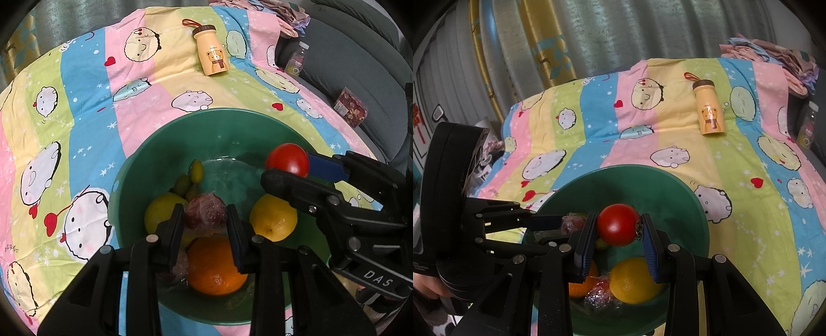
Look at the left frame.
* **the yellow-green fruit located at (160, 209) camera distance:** 13.8 centimeters
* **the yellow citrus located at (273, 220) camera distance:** 13.6 centimeters
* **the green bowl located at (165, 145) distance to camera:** 16.4 centimeters
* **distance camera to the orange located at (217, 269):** 11.2 centimeters
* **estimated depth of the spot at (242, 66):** 42.0 centimeters
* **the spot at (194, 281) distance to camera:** 10.8 centimeters
